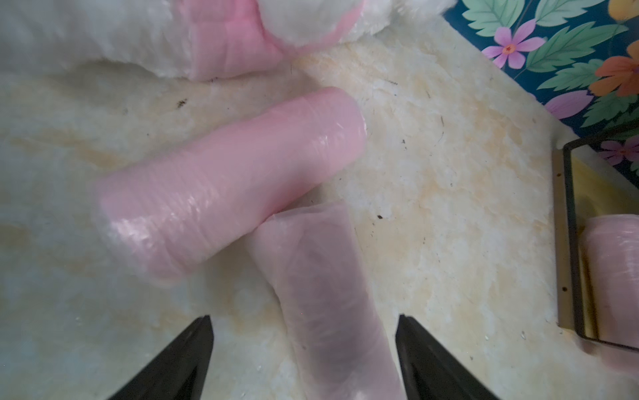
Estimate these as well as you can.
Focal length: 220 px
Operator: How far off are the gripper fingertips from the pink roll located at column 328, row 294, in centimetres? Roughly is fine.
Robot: 2 centimetres
